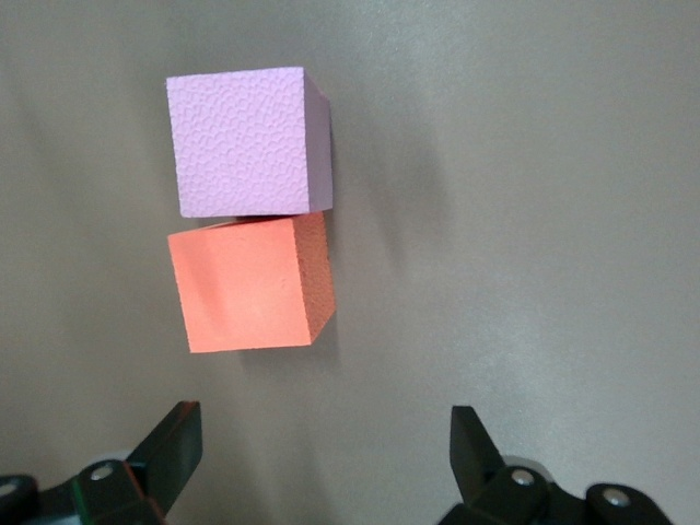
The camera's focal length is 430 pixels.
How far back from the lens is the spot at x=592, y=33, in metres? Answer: 0.210 m
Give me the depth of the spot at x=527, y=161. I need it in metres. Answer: 0.225 m
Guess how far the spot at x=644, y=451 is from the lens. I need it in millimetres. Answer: 244 mm
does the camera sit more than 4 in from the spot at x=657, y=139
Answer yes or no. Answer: Yes
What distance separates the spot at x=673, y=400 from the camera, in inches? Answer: 9.3 in
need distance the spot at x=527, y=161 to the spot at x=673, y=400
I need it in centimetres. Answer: 15.8 cm
